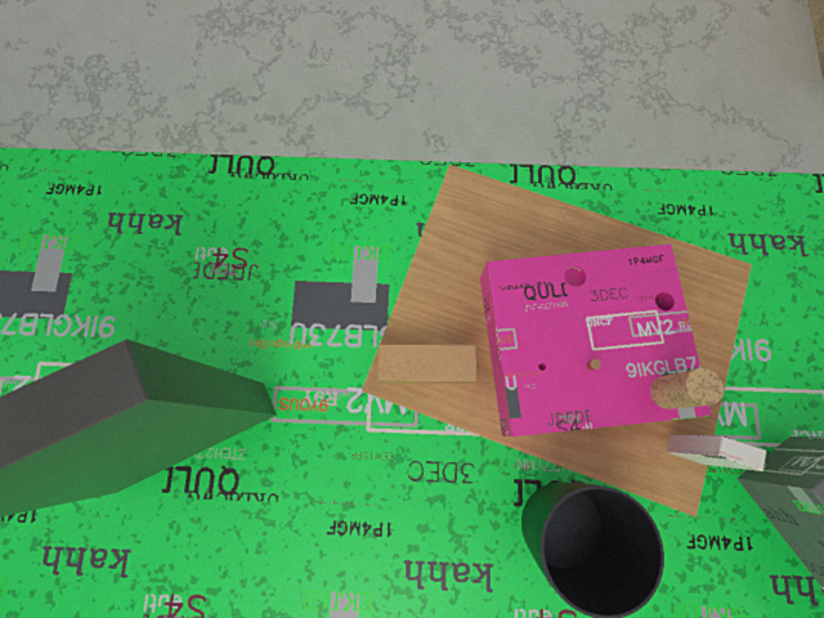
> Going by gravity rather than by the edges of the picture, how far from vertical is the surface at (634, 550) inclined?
4°.
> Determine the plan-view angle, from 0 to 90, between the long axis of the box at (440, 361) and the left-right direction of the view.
0°.
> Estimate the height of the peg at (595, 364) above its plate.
0.8 cm.
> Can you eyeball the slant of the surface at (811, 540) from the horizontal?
90°.
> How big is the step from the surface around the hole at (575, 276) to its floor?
0.8 cm.
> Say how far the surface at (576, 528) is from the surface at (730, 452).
11.7 cm.
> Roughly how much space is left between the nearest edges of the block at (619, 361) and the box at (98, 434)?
16.8 cm.
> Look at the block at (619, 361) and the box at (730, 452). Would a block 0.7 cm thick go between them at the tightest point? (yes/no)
Yes.
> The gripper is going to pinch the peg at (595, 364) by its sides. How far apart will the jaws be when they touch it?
0.7 cm.
